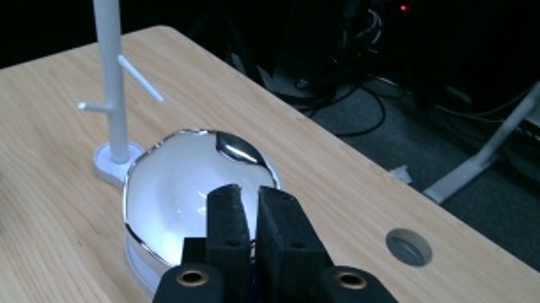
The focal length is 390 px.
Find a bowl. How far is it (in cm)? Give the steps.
Position in the image: (200, 160)
Edge pixels: (126, 233), (262, 158)
Apparent size = sqrt((262 - 126)^2 + (233 - 158)^2) = 155 px
Real size ≈ 12.2 cm
Distance = focal length * real size / apparent size = 390 * 12.2 / 155 = 30.7 cm
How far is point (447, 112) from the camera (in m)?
1.732
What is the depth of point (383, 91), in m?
1.802
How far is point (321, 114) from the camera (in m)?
1.647
